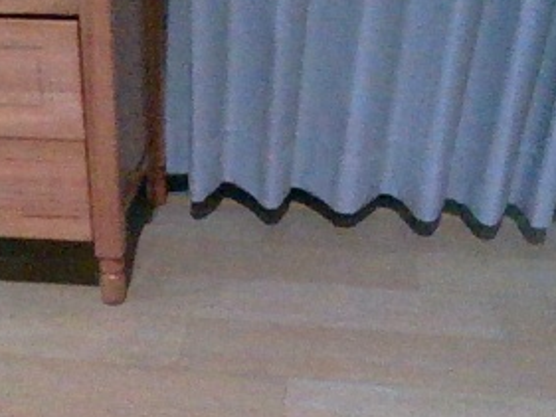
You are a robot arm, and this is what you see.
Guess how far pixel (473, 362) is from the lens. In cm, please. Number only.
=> 105.4
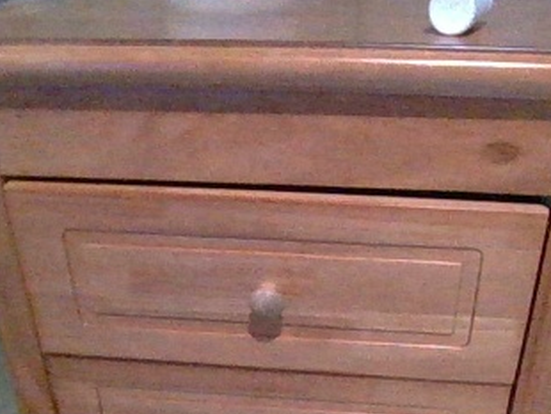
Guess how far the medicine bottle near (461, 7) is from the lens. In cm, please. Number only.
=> 45.4
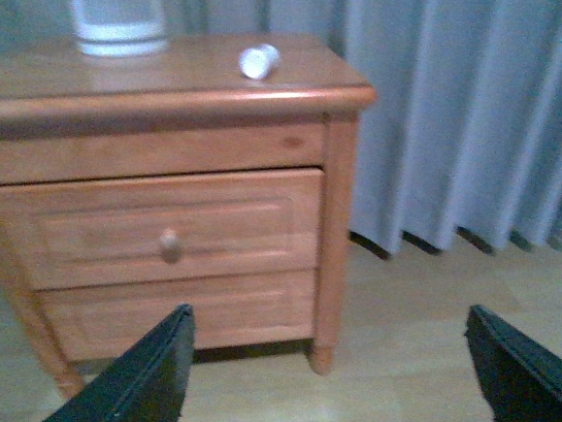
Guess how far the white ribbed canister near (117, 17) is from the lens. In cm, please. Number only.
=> 58.6
